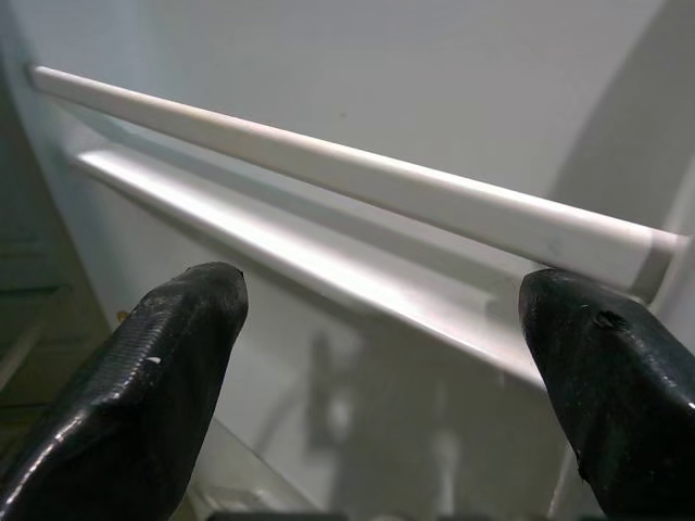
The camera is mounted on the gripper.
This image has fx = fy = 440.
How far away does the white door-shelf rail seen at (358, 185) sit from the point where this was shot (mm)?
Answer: It's roughly 132 millimetres from the lens.
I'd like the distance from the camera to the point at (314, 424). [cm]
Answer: 24.2 centimetres from the camera.
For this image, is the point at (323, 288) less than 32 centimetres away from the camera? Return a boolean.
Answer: true
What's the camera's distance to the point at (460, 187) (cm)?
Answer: Roughly 11.1 centimetres.
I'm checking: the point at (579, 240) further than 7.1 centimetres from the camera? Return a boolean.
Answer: true
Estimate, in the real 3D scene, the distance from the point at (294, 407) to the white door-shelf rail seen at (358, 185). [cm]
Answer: About 15.9 centimetres, straight-line.
